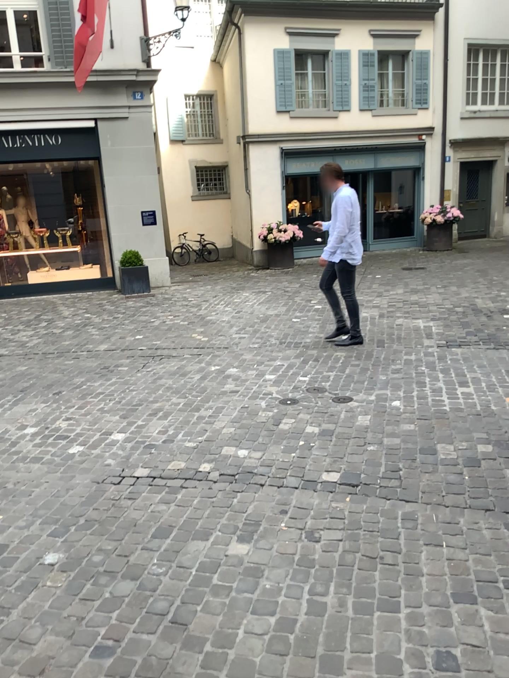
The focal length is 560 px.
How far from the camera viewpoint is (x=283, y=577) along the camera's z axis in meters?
2.42

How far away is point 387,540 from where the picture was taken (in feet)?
8.69

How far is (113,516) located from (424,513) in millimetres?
1618

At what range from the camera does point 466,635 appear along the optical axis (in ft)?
6.73

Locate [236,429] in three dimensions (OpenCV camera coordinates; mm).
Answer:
(-126, 704, 4051)

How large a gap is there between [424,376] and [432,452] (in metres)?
1.44

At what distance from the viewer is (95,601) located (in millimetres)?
2330

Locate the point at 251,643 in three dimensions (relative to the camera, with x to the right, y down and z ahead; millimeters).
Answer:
(-6, 1147, 2062)

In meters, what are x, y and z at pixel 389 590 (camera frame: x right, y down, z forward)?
(0.56, 1.06, 2.30)

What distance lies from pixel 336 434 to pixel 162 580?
1740 millimetres

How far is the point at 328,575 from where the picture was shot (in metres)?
2.43

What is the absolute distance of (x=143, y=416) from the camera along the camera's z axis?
438 centimetres

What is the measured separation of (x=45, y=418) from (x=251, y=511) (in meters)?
2.21

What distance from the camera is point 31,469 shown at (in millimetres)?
3623

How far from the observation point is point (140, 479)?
340 centimetres

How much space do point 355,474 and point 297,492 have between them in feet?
1.29

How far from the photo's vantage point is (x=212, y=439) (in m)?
3.91

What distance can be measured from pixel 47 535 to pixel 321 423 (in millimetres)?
1968
